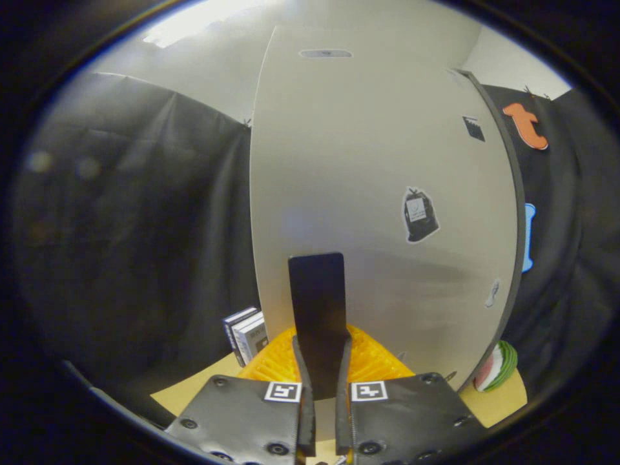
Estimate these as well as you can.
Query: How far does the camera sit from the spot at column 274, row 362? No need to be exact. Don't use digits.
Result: Eighty-six millimetres
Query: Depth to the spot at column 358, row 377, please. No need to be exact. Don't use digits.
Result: Seventy millimetres
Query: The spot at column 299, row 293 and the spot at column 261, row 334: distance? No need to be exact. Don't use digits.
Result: One hundred twenty-three millimetres
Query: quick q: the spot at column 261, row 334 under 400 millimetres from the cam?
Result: Yep
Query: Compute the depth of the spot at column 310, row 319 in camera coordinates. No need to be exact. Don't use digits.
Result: One hundred eleven millimetres
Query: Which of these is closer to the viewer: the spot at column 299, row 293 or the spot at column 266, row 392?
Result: The spot at column 266, row 392
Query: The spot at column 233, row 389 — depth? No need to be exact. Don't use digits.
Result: Fifty-three millimetres
